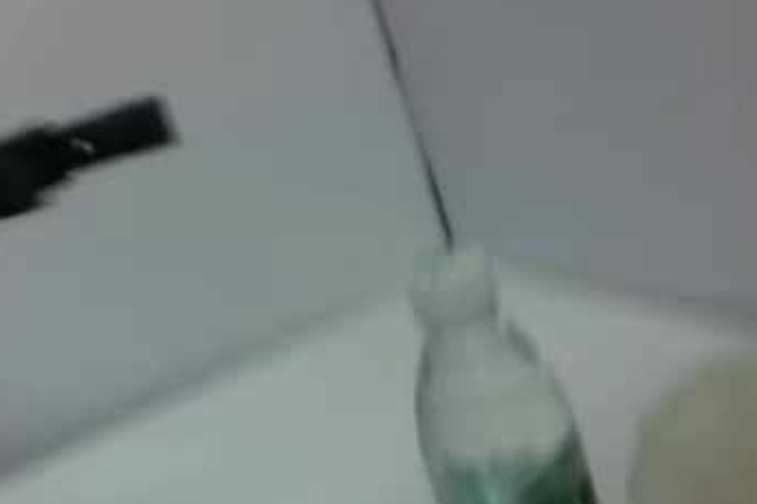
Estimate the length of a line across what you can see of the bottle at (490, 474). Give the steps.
Real span ≈ 5.5 cm
Endpoints: (437, 493), (579, 445)
Apparent span = √((579 - 437)² + (493 - 445)²) = 150 px
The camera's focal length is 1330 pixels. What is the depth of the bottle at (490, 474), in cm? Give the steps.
Depth = focal length · real span / apparent span = 1330 · 5.5 / 150 = 48.8 cm
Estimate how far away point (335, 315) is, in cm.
101.0
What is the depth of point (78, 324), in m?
0.937
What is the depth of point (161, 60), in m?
0.916
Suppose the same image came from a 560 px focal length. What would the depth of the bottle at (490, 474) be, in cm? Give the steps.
Depth = focal length · real span / apparent span = 560 · 5.5 / 150 = 20.5 cm
